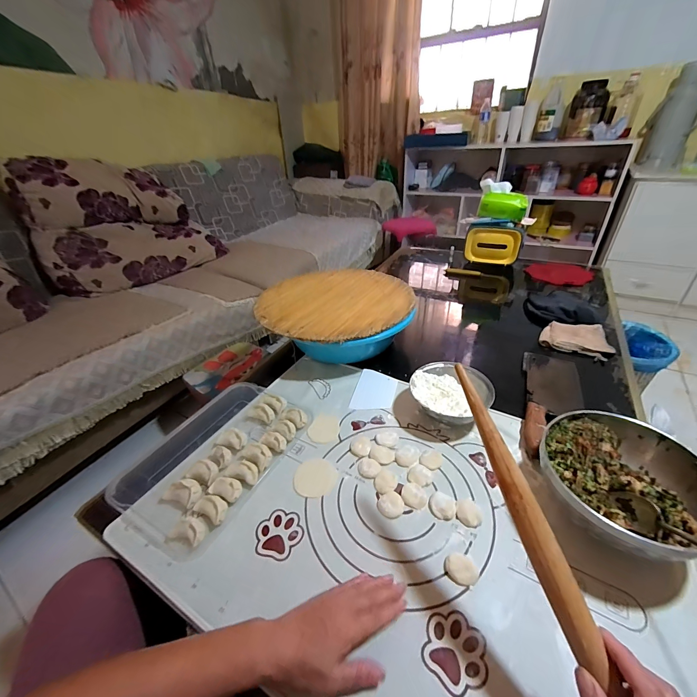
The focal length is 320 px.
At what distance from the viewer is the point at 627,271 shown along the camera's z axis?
2.045 m

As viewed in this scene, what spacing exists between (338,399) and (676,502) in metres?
0.531

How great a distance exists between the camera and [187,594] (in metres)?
0.401

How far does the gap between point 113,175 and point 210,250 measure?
48.7 centimetres

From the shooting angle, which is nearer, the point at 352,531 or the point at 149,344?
the point at 352,531

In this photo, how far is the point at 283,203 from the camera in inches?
96.16

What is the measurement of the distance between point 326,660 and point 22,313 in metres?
1.476

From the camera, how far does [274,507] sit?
1.617 ft

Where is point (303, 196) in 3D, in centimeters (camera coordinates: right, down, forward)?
(-34.5, -117.8, 247.5)

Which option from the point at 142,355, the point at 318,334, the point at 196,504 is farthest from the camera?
the point at 142,355

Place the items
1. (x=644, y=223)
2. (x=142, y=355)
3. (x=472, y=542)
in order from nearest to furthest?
1. (x=472, y=542)
2. (x=142, y=355)
3. (x=644, y=223)

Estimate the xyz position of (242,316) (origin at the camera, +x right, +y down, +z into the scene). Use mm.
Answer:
(-443, -134, 1339)

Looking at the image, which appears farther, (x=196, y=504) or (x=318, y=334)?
(x=318, y=334)

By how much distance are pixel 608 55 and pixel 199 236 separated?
2593 millimetres

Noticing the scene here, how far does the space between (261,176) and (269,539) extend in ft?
7.806

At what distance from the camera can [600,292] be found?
110.7cm

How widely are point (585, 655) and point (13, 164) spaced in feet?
5.628

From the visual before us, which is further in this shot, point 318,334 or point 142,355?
point 142,355

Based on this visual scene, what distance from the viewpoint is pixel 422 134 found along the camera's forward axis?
7.366 ft

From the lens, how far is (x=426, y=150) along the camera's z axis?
2331 millimetres

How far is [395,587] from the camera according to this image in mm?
387

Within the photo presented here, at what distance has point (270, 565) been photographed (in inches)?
16.81

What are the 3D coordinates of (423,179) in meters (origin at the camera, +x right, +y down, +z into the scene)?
(0.579, -1.312, 2.480)
